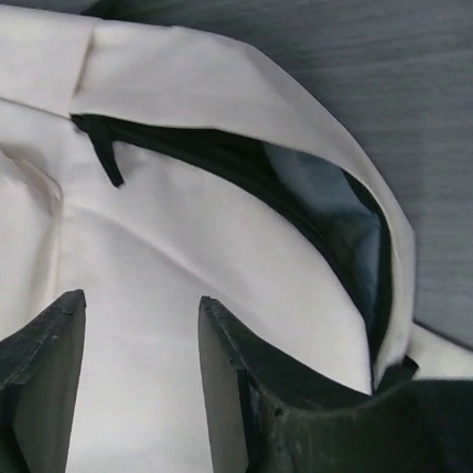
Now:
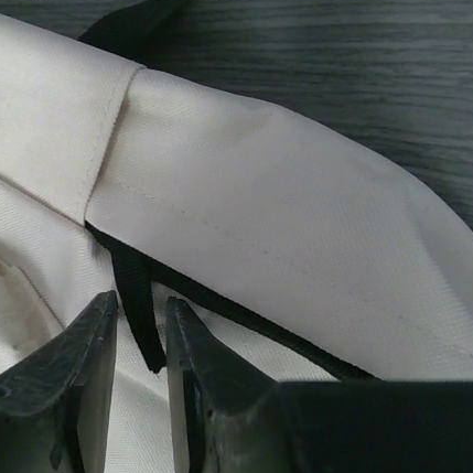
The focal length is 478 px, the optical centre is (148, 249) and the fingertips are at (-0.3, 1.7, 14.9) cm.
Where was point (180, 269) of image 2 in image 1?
[129, 118]
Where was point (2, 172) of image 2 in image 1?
[15, 99]
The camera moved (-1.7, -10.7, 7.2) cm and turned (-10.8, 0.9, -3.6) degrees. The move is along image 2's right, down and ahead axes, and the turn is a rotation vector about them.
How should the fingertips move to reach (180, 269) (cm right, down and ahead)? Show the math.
Match in image 1: (129, 118)
Lens distortion: small
With the camera's turn undone = (129, 118) rotated by (10.8, -0.9, 3.6) degrees = (132, 13)
Shift in y = 13 - 269 = -256 px
Pixels from centre = 13 - 249 = -236 px
Depth = (focal length × move down - pixels from centre × move ahead) / shift = (478 × (-10.7) - (-236) × 7.2) / (-256) = (-5114.6 - (-1699.2)) / (-256) = -3415.4 / (-256) = 13.3 cm
Right of the camera = (x - centre x) × depth / focal length = (180 - 148) × 13.3 / 478 = 0.9 cm
Down from the camera = (y - centre y) × depth / focal length = (269 - 249) × 13.3 / 478 = 0.6 cm
Offset = (right, down, depth) - fingertips = (0.9, 0.6, 13.3) - (-0.3, 1.7, 14.9) = (1.2, -1.1, -1.6) cm
If I closed now, would that point be between the fingertips? no
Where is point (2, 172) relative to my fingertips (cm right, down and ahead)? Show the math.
Match in image 1: (15, 99)
Lens distortion: small
With the camera's turn undone = (15, 99) rotated by (10.8, -0.9, 3.6) degrees = (9, -18)
Shift in y = -18 - 172 = -190 px
Pixels from centre = -18 - 249 = -267 px
Depth = (focal length × move down - pixels from centre × move ahead) / shift = (478 × (-10.7) - (-267) × 7.2) / (-190) = (-5114.6 - (-1922.4)) / (-190) = -3192.2 / (-190) = 16.8 cm
Right of the camera = (x - centre x) × depth / focal length = (2 - 148) × 16.8 / 478 = -5.1 cm
Down from the camera = (y - centre y) × depth / focal length = (172 - 249) × 16.8 / 478 = -2.7 cm
Offset = (right, down, depth) - fingertips = (-5.1, -2.7, 16.8) - (-0.3, 1.7, 14.9) = (-4.8, -4.4, 1.9) cm
If I closed now, would that point be between the fingertips? no
